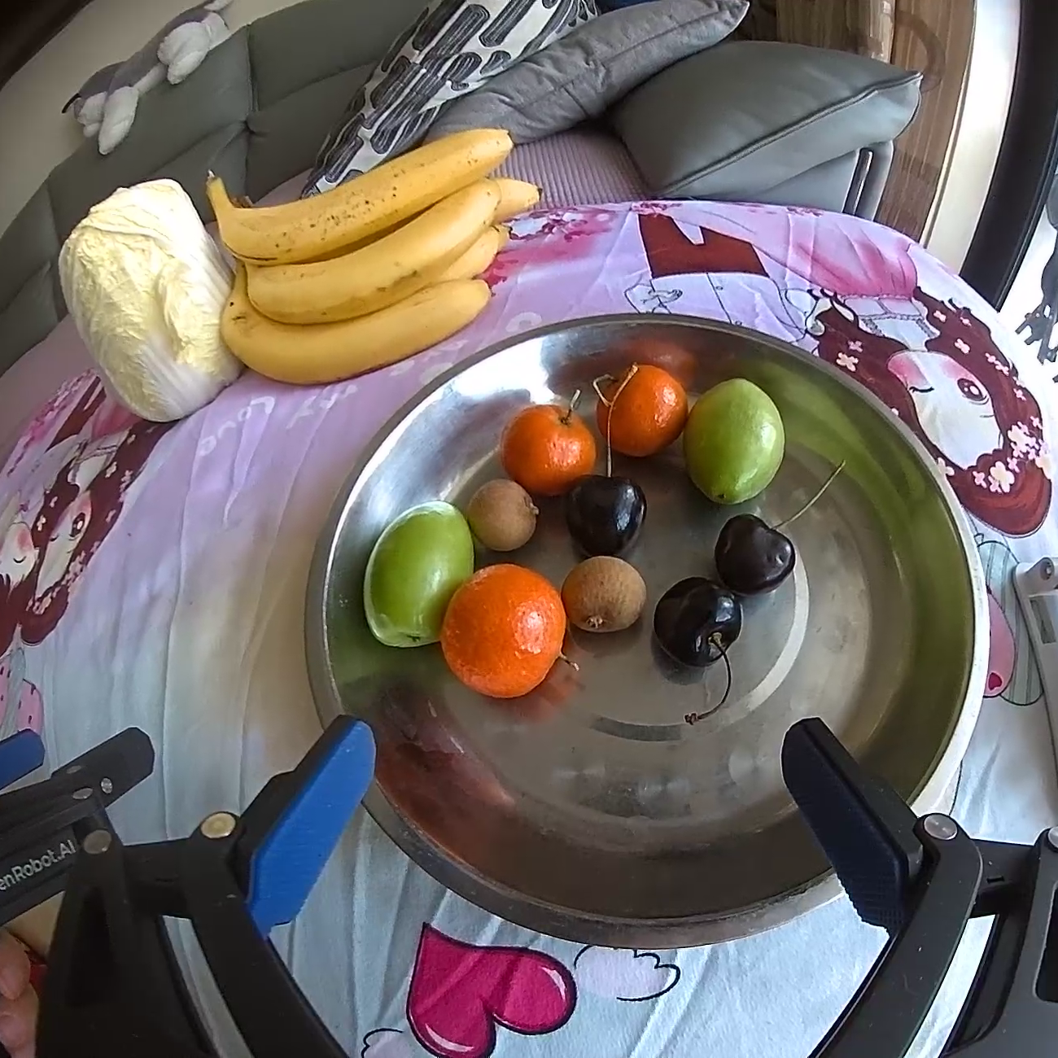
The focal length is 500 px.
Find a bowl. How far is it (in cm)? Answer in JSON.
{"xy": [575, 810], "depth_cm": 14.6}
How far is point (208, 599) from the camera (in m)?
0.19
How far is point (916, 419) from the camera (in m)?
0.20
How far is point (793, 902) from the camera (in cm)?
10.0
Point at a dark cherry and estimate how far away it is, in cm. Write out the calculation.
Location: (603, 509)
Edge pixels: (565, 515), (644, 515)
Size in pixels = 644 - 565 = 79 px
Physical size ≈ 2.8 cm
Distance from the camera = focal length × physical size / size in pixels = 500 × 2.8 / 79 = 17.7 cm
